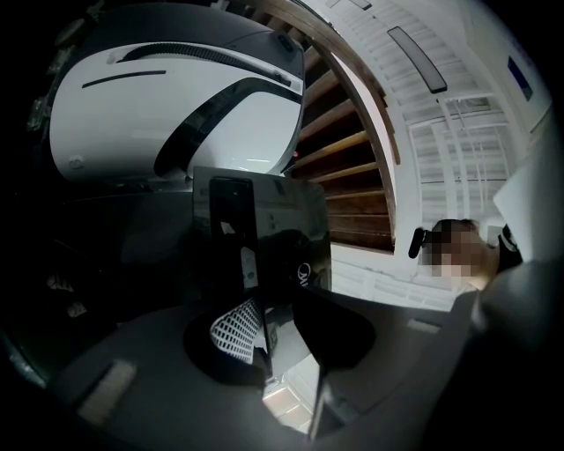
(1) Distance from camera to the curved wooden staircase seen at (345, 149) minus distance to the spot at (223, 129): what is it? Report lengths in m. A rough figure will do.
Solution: Roughly 0.85 m.
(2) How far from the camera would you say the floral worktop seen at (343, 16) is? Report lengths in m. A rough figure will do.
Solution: This photo doesn't show any floral worktop.
